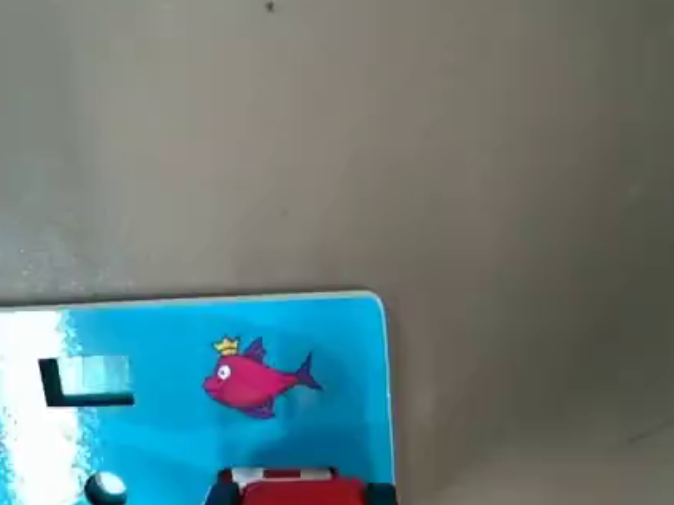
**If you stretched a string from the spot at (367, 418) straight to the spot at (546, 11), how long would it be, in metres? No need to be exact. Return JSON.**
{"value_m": 0.11}

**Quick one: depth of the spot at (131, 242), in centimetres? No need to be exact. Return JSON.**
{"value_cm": 16}

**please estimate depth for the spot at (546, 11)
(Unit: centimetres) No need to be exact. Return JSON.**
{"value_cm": 14}

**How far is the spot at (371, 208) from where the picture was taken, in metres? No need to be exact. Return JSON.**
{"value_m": 0.15}

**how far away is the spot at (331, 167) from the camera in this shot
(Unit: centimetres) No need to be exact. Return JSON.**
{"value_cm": 15}

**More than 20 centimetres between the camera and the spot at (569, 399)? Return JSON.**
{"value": false}

